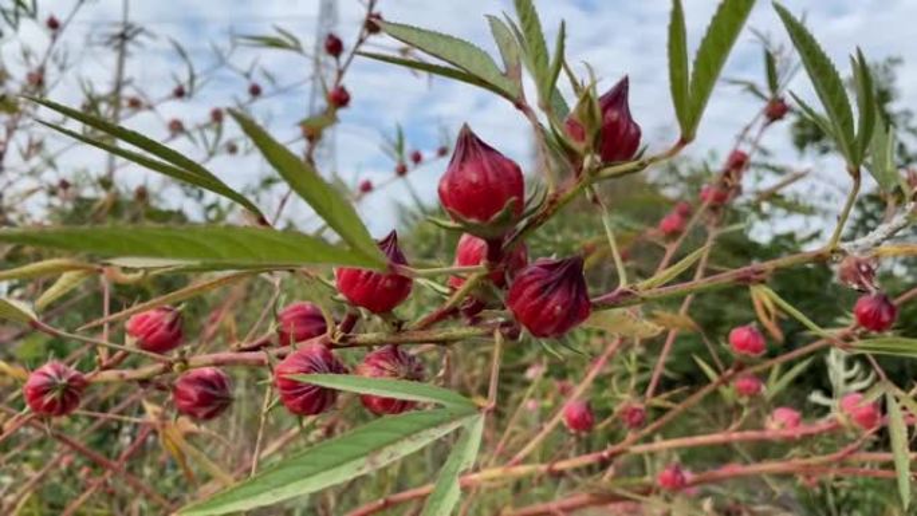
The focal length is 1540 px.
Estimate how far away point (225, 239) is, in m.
0.459
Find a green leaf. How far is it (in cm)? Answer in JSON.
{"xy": [148, 148], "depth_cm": 51.9}
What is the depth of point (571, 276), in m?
0.600
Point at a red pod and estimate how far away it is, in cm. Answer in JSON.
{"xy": [480, 181], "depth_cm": 55.9}
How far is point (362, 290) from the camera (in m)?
0.616
